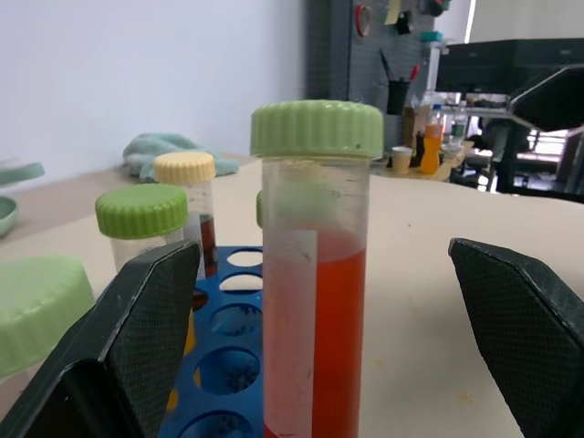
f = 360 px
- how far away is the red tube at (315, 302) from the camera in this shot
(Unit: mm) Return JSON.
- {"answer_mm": 89}
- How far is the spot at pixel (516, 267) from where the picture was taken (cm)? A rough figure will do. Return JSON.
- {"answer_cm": 7}
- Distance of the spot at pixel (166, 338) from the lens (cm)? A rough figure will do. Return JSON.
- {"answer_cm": 7}
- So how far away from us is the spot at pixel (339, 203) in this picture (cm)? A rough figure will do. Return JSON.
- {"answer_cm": 9}
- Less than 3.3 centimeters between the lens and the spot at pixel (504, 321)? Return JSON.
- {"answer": false}
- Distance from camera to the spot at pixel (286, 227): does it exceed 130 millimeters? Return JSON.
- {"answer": false}
